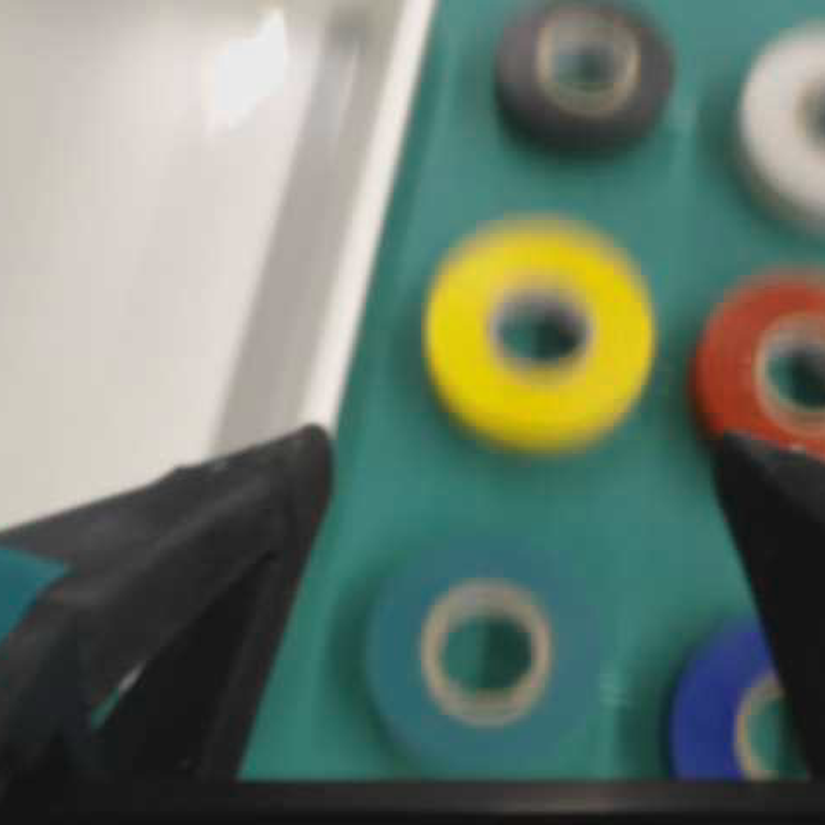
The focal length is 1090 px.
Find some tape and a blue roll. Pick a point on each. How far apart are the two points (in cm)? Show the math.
Tape: at (552, 270), depth ≈ 37.3 cm
Blue roll: at (459, 731), depth ≈ 32.2 cm
Gap across the image ≈ 14.5 cm
Depth gap = 37.3 - 32.2 = 5.1 cm
Straight-line distance = √(gap across the image² + depth gap²) = √(14.5² + 5.1²) = 15.4 cm
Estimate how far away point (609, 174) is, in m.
0.412
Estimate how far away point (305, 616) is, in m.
0.343
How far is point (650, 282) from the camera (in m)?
0.398
